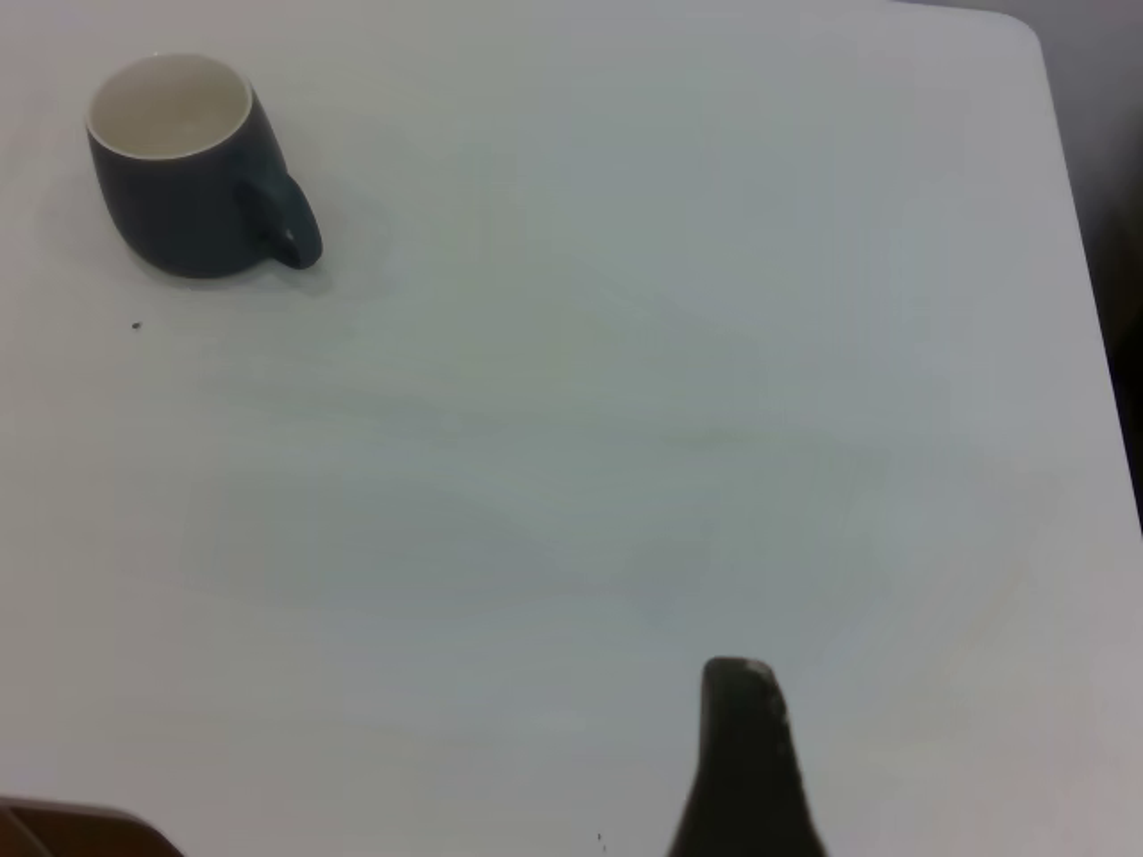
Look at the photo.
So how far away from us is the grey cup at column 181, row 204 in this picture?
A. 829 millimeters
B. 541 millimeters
B.
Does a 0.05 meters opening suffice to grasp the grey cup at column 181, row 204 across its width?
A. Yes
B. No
B.
